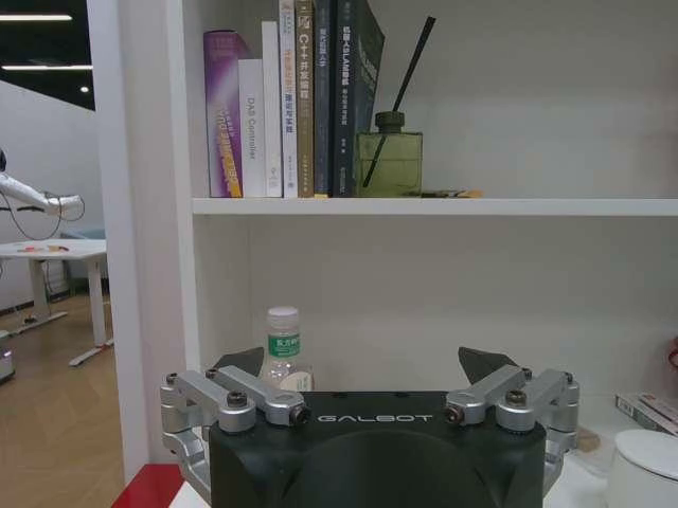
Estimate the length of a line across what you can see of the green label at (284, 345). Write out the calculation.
Physical size ≈ 3.8 cm
Opposite edges: (269, 346), (299, 345)
Size in pixels = √((299 − 269)² + (346 − 345)²) = 30 px
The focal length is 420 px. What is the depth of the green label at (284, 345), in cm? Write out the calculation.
Distance from the camera = focal length × physical size / size in pixels = 420 × 3.8 / 30 = 53.2 cm
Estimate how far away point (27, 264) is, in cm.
403.7
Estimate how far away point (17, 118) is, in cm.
391.4
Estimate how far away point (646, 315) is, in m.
0.717
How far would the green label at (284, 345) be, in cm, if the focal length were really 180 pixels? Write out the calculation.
Distance from the camera = focal length × physical size / size in pixels = 180 × 3.8 / 30 = 22.8 cm
